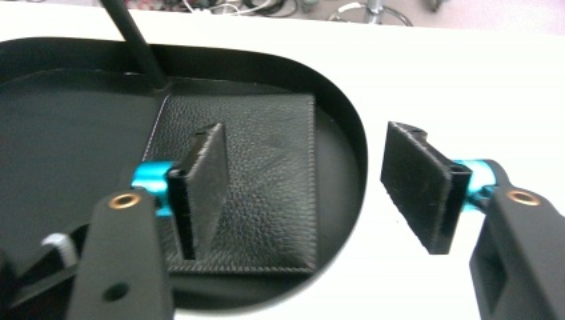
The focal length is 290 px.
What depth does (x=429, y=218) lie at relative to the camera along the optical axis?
0.262 feet

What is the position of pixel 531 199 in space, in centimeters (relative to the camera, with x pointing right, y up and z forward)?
(5.7, -0.9, 6.6)

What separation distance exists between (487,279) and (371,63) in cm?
19.0

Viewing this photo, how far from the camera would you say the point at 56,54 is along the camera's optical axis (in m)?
0.211

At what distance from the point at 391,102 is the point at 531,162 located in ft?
0.299

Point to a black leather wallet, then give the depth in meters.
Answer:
[267, 148], 0.171 meters

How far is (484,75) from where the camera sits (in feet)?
0.761

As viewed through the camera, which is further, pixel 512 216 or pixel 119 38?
pixel 119 38

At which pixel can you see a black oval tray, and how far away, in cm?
(347, 134), 17.7 cm

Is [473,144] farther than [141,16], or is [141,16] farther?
[141,16]

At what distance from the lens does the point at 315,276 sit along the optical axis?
132 millimetres

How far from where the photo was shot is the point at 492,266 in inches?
2.60

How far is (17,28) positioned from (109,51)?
138 millimetres

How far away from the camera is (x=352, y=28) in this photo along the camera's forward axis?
10.59 inches

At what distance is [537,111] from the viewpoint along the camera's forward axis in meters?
0.197

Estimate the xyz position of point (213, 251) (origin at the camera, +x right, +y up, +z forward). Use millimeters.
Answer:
(-33, -45, 141)

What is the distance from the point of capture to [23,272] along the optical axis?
2.38 inches

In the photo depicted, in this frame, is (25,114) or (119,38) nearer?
(25,114)

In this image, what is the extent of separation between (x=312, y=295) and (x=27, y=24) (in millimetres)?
340
